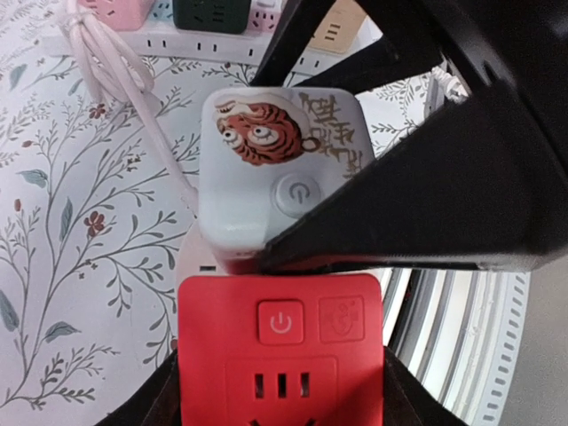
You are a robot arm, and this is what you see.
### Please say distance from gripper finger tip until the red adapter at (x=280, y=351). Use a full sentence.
The red adapter at (x=280, y=351) is located 22 millimeters from the end effector's fingertips.

